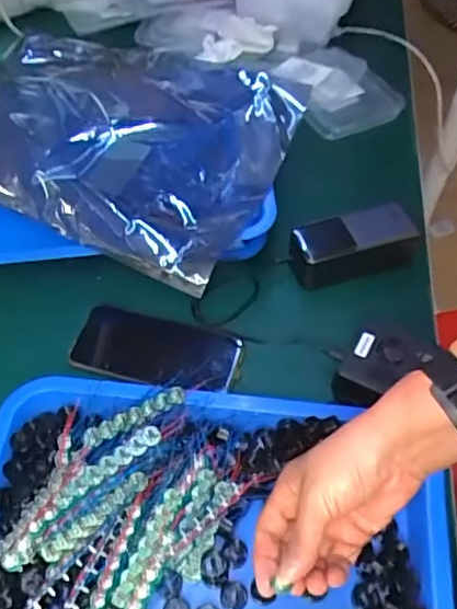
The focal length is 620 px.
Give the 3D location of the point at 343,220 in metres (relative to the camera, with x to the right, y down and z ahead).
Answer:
(0.120, -0.088, 0.660)

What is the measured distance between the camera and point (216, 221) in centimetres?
62.9

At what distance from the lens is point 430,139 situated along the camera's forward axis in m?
1.029

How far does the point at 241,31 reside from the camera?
830 millimetres

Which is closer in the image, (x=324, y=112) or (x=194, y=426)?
(x=194, y=426)

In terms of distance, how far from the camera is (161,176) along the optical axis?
2.155 ft

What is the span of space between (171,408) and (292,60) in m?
0.554

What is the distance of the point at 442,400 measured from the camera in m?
0.393

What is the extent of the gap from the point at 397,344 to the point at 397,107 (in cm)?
38.7

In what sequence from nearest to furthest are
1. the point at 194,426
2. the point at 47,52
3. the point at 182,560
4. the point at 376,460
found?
the point at 376,460, the point at 182,560, the point at 194,426, the point at 47,52

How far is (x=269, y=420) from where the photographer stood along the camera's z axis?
54.9 centimetres

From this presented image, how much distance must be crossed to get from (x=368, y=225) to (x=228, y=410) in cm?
25.3

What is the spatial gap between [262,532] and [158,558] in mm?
102

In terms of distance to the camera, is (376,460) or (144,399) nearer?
(376,460)

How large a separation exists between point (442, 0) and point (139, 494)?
25.35 inches

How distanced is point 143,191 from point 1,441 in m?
0.286

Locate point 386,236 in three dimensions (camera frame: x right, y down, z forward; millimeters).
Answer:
(162, -70, 647)

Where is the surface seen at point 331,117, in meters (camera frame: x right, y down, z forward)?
(0.132, -0.239, 0.811)

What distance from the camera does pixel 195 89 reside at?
681 mm

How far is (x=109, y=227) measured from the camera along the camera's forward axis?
1.970 feet

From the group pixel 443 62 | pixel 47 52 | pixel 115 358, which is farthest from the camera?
pixel 443 62

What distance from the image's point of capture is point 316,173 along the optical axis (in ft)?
2.911

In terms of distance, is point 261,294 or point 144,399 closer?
point 144,399
